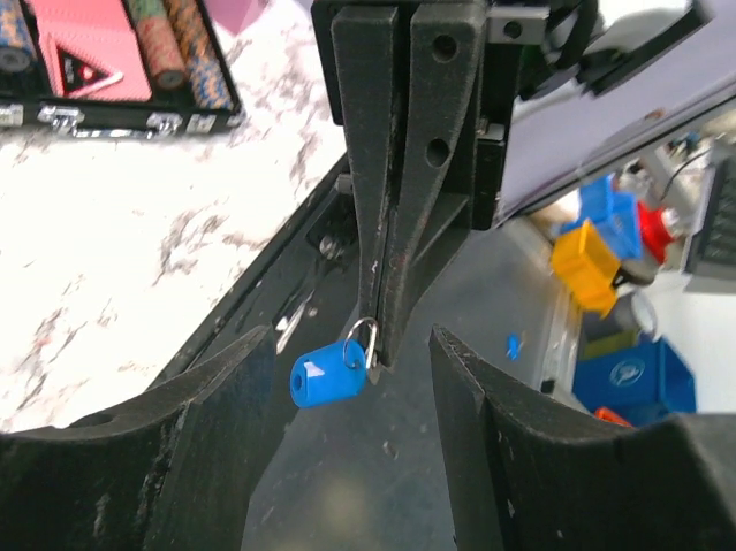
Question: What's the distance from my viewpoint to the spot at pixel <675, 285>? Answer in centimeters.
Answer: about 281.4 centimeters

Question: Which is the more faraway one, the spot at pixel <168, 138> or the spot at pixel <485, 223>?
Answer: the spot at pixel <168, 138>

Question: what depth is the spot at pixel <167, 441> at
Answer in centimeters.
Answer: about 7.1 centimeters

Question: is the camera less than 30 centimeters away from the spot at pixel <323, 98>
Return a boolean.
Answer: false

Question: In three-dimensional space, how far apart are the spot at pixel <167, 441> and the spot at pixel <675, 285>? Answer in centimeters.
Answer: about 338.4 centimeters

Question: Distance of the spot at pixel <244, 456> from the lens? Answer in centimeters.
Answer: about 11.3 centimeters

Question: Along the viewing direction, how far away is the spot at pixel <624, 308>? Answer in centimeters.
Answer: about 261.0 centimeters

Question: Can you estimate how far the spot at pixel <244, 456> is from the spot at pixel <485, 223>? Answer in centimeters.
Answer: about 14.7 centimeters

